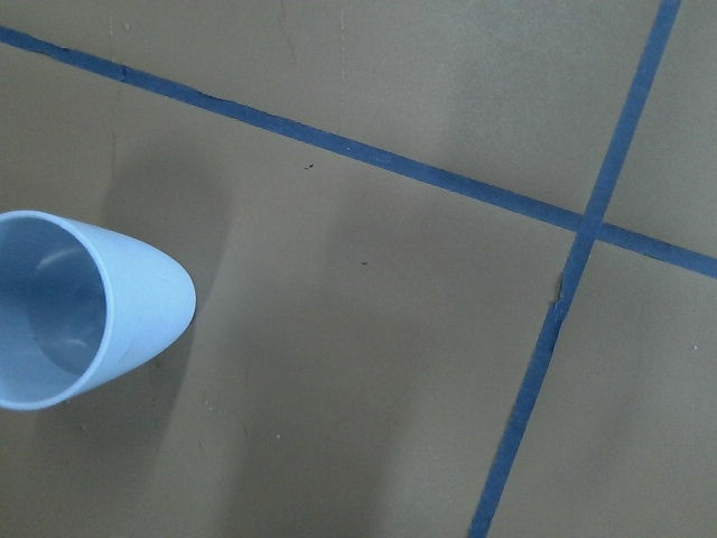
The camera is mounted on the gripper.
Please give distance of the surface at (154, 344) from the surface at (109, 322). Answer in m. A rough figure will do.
~0.05m
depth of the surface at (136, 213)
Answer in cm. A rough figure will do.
Depth: 31cm.
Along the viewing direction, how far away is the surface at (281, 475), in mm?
297mm from the camera.
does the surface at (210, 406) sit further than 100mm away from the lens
Yes.
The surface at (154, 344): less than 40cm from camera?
Yes.
